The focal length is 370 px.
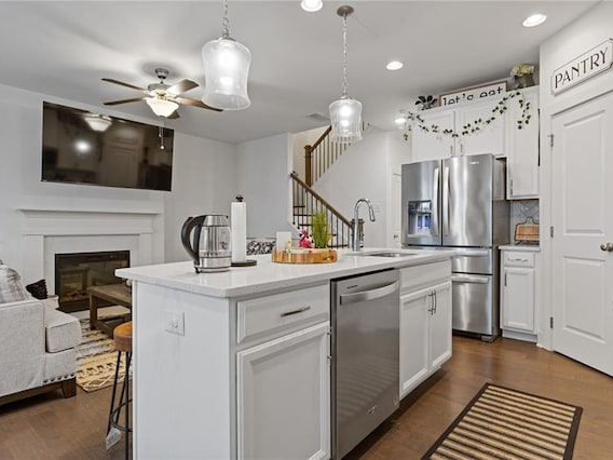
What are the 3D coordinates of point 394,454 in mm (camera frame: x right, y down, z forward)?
(437, 1114, 1823)

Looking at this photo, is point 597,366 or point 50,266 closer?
point 597,366

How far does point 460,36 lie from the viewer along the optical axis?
316 centimetres

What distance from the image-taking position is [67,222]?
4.67 metres

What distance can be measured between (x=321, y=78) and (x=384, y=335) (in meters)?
3.05

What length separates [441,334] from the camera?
262 centimetres

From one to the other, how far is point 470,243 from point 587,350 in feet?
4.19

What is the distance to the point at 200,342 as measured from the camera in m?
1.29

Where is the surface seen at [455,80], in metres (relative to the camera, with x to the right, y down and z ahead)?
(1.68, -1.68, 4.11)

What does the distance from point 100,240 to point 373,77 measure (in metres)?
4.14

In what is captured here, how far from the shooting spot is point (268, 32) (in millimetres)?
3059

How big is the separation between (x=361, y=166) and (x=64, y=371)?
5.47 m

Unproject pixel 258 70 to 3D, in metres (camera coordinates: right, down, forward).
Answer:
(-0.50, -1.65, 3.78)

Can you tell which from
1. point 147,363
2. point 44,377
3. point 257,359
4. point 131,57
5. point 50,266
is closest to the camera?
point 257,359

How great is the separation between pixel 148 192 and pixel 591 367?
556cm

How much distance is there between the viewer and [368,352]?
1.80 meters

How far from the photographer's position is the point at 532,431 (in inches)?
79.0

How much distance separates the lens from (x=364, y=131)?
6.64 m

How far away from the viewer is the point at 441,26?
3.01 m

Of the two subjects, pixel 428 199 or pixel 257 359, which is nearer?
pixel 257 359

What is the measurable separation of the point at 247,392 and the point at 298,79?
3.56m

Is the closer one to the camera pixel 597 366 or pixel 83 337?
pixel 597 366

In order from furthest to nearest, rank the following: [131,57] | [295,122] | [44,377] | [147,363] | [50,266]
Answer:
[295,122], [50,266], [131,57], [44,377], [147,363]
